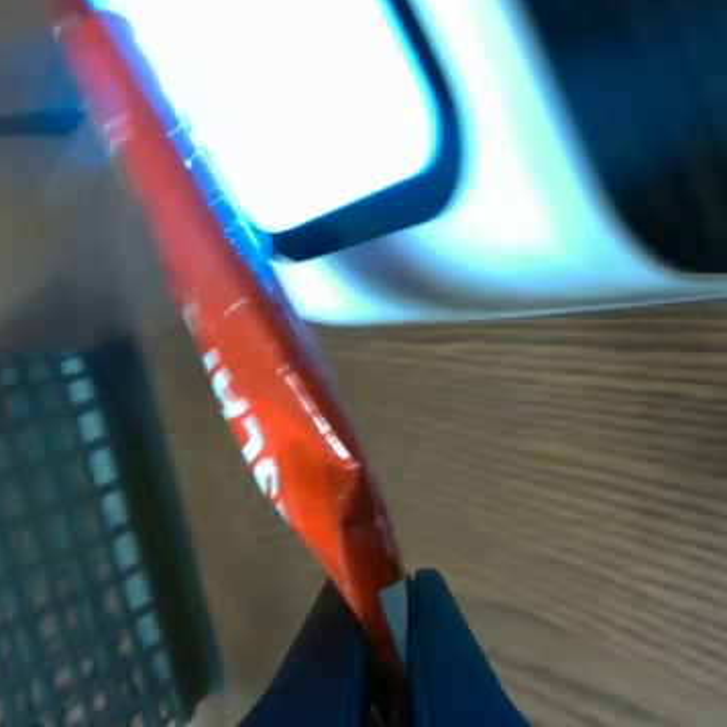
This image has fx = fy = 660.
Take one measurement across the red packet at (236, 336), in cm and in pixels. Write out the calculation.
Real size ~ 1.3 cm
Endpoints: (201, 353), (289, 311)
Apparent size = sqrt((289 - 201)**2 + (353 - 311)**2) = 98 px
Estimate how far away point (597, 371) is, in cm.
15.0
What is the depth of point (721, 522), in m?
0.133
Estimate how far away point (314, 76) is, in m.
0.086
